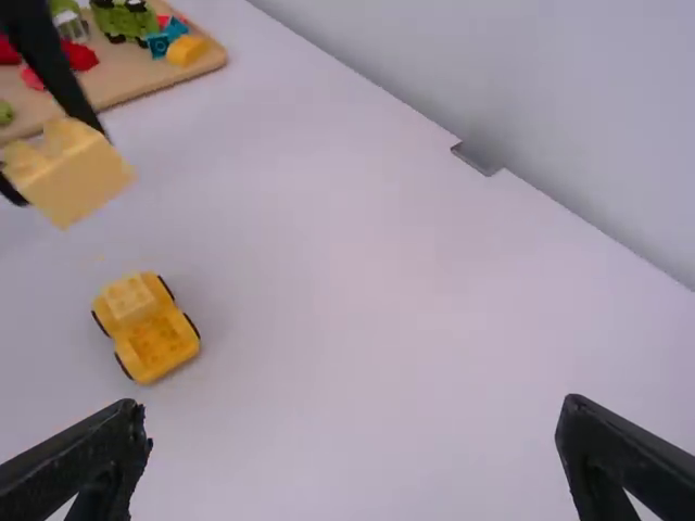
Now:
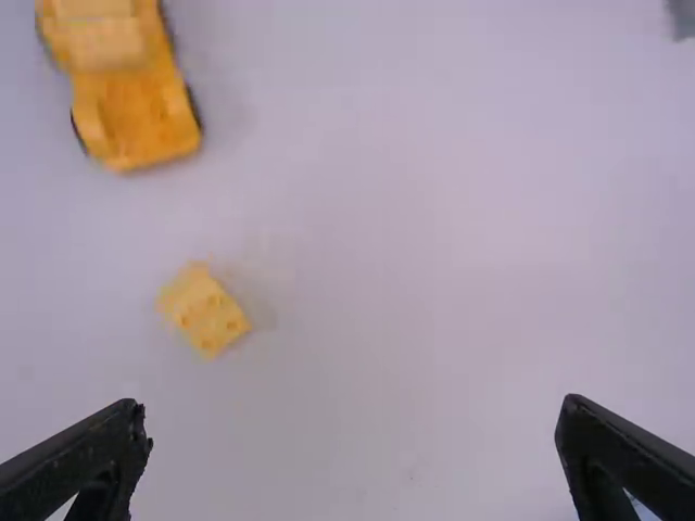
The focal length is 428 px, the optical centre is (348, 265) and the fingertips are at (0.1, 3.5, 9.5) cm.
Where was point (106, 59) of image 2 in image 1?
[132, 311]
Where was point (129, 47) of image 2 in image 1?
[146, 300]
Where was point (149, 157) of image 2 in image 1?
[166, 363]
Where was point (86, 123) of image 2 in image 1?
[124, 355]
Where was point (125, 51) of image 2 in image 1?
[143, 303]
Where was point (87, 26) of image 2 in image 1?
[121, 298]
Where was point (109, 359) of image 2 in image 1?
out of view
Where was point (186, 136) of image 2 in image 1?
[188, 343]
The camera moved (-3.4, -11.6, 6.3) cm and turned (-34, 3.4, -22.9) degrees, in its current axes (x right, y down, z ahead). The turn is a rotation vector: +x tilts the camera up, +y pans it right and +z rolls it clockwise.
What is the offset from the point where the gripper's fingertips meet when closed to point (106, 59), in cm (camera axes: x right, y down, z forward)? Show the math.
Same point in image 1: (132, 311)
Lens distortion: small
With the camera's turn undone = (132, 311) rotated by (34, -3.4, 22.9) degrees = (109, -82)
Shift in y = -82 - 59 = -141 px
Pixels from centre = -82 - 265 = -347 px
Depth = (focal length · move down - pixels from centre · move ahead) / shift = (428 · (-11.6) - (-347) · 6.3) / (-141) = (-4964.8 - (-2186.1)) / (-141) = -2778.7 / (-141) = 19.7 cm
Right of the camera ≈ -11.4 cm
Down from the camera ≈ -9.6 cm
From the fingertips = (right, down, depth) - fingertips = (-11.4, -9.6, 19.7) - (0.1, 3.5, 9.5) = (-11.5, -13.1, 10.2) cm
Between the fingers? no
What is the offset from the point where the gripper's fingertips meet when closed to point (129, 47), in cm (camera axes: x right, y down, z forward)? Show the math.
Same point in image 1: (146, 300)
Lens distortion: small
With the camera's turn undone = (146, 300) rotated by (34, -3.4, 22.9) degrees = (128, -90)
Shift in y = -90 - 47 = -137 px
Pixels from centre = -90 - 265 = -355 px
Depth = (focal length · move down - pixels from centre · move ahead) / shift = (428 · (-11.6) - (-355) · 6.3) / (-137) = (-4964.8 - (-2236.5)) / (-137) = -2728.3 / (-137) = 19.9 cm
Right of the camera ≈ -10.3 cm
Down from the camera ≈ -10.3 cm
From the fingertips = (right, down, depth) - fingertips = (-10.3, -10.3, 19.9) - (0.1, 3.5, 9.5) = (-10.4, -13.8, 10.4) cm
Between the fingers? no
